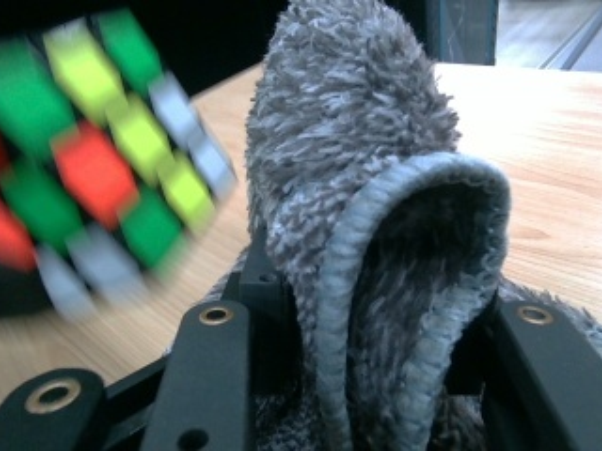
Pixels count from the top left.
- Give me the range from the camera to the spot at 275,166.
- 0.080 m
- What is the direct line distance between the spot at 292,104 and the spot at 294,57?
- 0.010 m
- What distance is the spot at 292,104 from the camera at?
- 0.080 m
- The spot at 211,224 and the spot at 264,279: which one is nearer to the camera?
- The spot at 264,279
